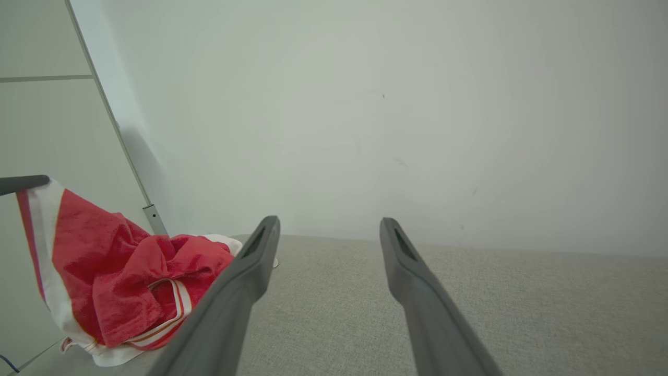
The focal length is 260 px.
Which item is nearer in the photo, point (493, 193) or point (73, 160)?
point (493, 193)

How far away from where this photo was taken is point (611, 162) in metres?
0.43

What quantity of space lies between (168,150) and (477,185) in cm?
109.5

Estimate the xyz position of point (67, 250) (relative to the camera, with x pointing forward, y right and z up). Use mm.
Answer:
(274, -296, -69)

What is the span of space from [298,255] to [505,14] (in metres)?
0.55

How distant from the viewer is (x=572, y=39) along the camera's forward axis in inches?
15.78

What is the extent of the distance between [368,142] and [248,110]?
387 millimetres

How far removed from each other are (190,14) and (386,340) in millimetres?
943

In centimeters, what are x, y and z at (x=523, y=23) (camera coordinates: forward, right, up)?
(42.4, 33.3, 28.5)

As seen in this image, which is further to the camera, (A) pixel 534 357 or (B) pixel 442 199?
(B) pixel 442 199

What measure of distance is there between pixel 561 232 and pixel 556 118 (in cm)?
23.7

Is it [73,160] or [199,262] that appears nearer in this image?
[199,262]

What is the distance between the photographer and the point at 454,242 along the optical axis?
2.053ft

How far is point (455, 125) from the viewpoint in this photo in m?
0.53

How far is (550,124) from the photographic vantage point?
457 millimetres

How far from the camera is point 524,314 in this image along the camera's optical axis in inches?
9.37

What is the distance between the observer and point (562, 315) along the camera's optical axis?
0.23m

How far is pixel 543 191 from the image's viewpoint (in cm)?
50.1

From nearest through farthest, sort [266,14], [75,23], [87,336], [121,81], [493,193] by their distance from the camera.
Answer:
[87,336], [493,193], [266,14], [75,23], [121,81]

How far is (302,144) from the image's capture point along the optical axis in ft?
2.38

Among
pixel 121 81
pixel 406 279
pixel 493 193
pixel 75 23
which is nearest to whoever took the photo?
pixel 406 279

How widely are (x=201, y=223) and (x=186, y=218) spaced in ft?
0.33

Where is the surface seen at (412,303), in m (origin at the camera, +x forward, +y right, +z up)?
(0.077, 0.024, -0.035)
